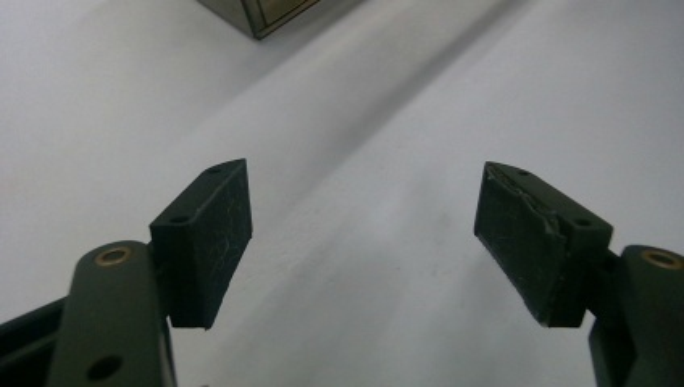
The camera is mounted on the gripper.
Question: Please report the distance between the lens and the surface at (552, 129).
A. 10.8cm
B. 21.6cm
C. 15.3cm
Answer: C

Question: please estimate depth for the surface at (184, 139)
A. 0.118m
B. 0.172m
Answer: B

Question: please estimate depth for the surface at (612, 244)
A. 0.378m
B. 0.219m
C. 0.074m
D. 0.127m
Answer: D

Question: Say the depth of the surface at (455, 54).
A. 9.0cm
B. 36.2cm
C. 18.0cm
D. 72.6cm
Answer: C

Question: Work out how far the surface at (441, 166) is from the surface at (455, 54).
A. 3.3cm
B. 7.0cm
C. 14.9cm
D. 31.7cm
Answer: B

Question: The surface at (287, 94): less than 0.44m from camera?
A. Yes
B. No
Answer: A

